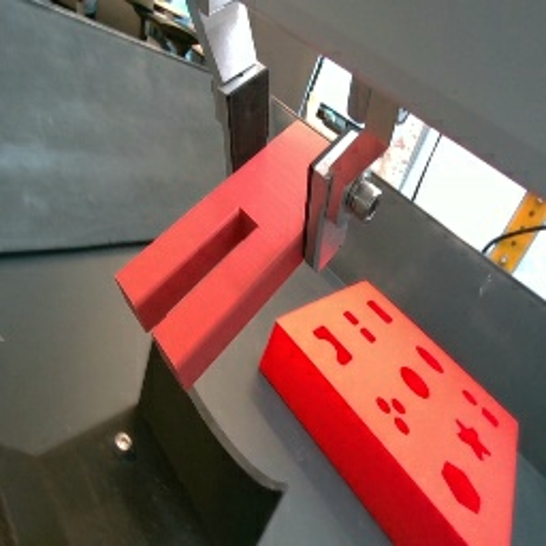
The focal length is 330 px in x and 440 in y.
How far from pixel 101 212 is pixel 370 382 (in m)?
0.320

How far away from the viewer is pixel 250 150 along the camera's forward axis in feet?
0.487

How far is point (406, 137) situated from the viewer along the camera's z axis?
23.30 inches

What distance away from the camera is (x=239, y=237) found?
0.440ft

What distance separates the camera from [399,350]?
0.399m

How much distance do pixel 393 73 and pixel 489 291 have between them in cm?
52.2

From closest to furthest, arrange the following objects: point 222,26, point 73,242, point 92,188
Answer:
1. point 222,26
2. point 73,242
3. point 92,188

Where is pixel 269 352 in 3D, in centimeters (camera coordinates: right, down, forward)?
(0.3, 6.2, 34.2)

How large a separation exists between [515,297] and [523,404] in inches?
4.37

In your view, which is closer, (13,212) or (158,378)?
(158,378)

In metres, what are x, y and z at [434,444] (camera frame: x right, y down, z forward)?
(0.153, 0.118, 0.303)

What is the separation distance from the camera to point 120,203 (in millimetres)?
392

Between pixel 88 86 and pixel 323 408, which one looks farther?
pixel 88 86

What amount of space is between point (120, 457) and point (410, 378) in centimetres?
30.7

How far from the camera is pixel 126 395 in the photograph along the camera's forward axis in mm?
265

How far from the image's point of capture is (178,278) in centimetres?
11.9

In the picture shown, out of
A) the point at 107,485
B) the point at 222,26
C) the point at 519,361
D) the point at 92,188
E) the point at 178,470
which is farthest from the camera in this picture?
the point at 519,361

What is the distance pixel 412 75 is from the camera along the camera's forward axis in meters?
0.063

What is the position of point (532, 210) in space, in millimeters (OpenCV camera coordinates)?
(403, -72, 501)

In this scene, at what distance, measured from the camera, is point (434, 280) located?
0.525m

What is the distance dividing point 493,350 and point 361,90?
0.496m

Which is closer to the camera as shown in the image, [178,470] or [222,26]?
[222,26]
